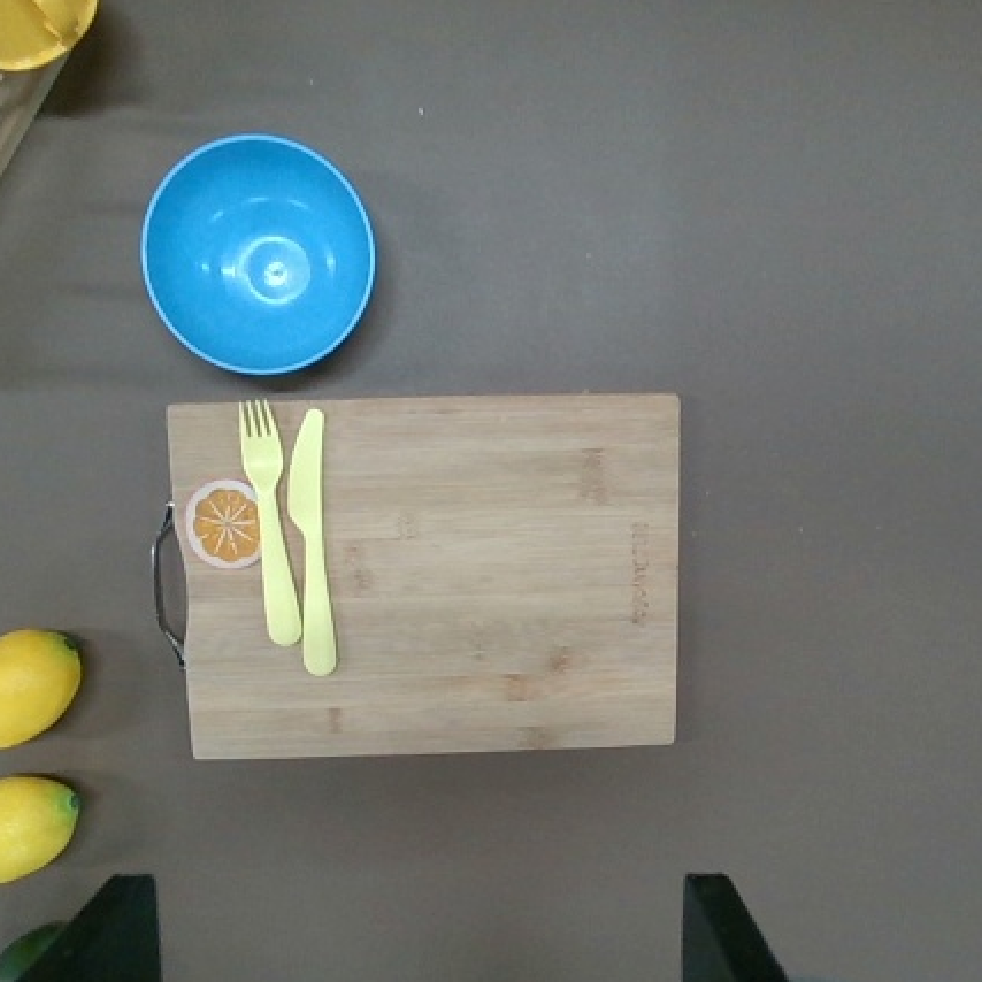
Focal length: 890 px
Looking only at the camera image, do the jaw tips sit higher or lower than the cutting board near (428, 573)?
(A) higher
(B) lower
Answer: B
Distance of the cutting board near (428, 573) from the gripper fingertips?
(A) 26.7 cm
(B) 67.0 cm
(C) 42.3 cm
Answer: C
